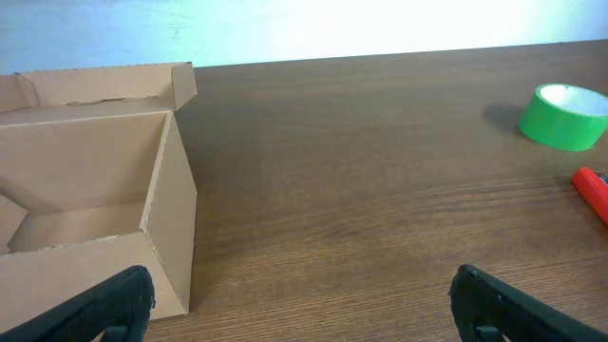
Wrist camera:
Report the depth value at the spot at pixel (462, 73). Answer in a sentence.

From where the picture was taken, the spot at pixel (462, 73) is about 56.4 centimeters away.

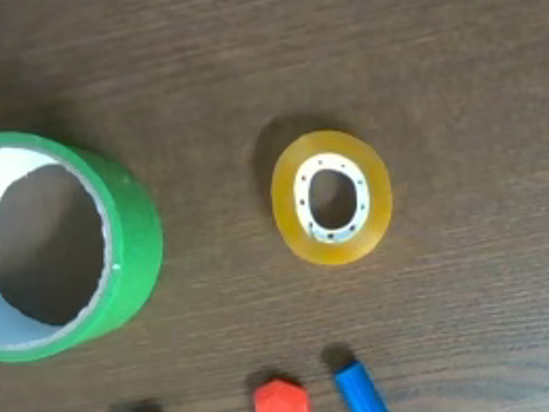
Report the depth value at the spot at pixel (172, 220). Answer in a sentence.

From where the picture was taken, the spot at pixel (172, 220) is about 32.3 centimeters away.

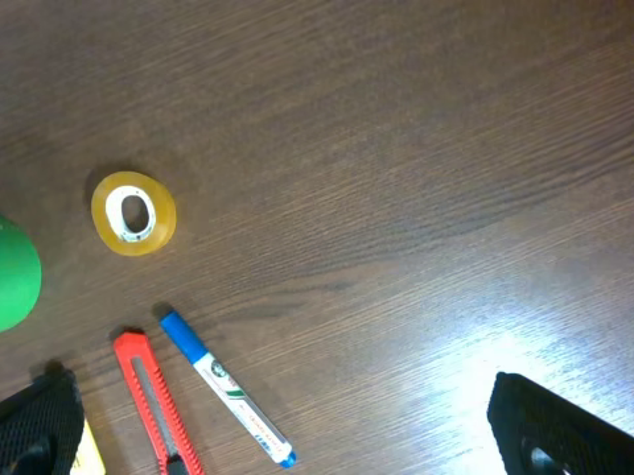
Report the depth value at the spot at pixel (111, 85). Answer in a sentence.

From where the picture was taken, the spot at pixel (111, 85) is about 29.4 centimeters away.

